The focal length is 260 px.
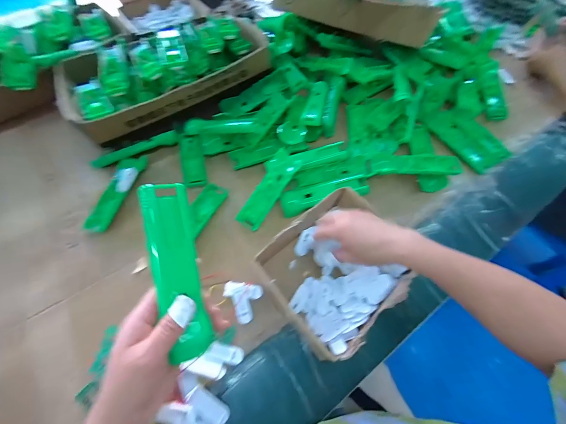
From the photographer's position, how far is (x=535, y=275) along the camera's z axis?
4.840ft

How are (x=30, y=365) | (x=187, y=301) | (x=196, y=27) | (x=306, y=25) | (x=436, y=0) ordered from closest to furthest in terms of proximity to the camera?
(x=187, y=301), (x=30, y=365), (x=196, y=27), (x=306, y=25), (x=436, y=0)

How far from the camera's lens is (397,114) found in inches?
21.29

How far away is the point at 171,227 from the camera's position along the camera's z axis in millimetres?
244

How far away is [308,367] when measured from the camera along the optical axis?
371 millimetres

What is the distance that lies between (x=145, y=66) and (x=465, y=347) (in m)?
0.789

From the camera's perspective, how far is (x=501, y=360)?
1.230 feet

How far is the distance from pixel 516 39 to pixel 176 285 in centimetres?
112.2

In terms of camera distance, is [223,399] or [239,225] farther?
[239,225]

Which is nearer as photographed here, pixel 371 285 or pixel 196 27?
pixel 371 285

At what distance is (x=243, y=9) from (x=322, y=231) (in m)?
0.810

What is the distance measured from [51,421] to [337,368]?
37.7cm

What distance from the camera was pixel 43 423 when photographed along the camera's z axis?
322mm

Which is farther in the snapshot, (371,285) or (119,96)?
(119,96)

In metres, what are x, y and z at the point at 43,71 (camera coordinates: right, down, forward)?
(-0.526, -0.311, 0.565)

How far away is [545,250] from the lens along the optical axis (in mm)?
1305

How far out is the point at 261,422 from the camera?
34.2 centimetres

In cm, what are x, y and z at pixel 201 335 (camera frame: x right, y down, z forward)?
(-7.7, 11.8, 24.5)

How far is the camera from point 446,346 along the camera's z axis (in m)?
0.441

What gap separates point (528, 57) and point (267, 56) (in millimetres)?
724

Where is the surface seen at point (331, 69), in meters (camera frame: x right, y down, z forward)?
(0.116, -0.342, 0.616)

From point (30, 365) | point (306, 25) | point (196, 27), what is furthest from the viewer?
point (306, 25)

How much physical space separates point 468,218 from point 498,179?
0.116 meters
